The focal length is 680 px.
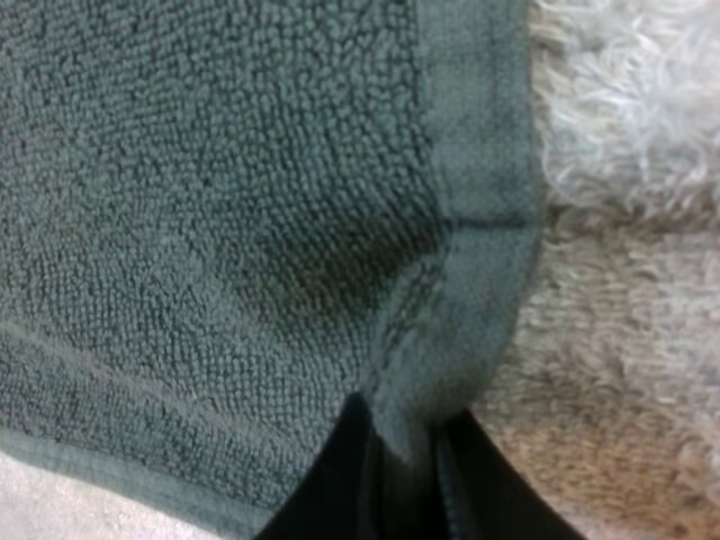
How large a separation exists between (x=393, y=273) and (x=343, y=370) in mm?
28

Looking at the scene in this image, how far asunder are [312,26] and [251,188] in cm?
3.1

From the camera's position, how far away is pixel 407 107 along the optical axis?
0.099 m

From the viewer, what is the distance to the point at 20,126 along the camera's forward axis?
149 mm

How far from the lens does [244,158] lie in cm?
12.0

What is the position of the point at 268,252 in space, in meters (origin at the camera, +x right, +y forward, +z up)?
(-0.018, 0.126, 0.005)

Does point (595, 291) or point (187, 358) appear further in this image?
point (187, 358)

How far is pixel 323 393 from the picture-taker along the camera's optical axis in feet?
0.456

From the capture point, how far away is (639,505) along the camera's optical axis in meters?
0.111

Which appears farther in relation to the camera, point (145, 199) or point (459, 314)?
point (145, 199)

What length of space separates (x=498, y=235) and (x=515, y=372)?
25mm

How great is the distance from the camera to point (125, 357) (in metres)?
0.165

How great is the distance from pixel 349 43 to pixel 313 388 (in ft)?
0.229

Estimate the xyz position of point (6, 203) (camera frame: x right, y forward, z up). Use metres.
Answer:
(-0.087, 0.167, 0.019)

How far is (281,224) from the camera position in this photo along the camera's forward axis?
12.1cm

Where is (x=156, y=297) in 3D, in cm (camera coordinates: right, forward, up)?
(-4.7, 15.3, -0.4)

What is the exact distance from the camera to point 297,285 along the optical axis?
12.8 centimetres

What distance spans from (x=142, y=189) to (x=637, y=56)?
0.096 m

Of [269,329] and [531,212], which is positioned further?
[269,329]

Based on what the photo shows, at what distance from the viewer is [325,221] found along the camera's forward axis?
115 millimetres
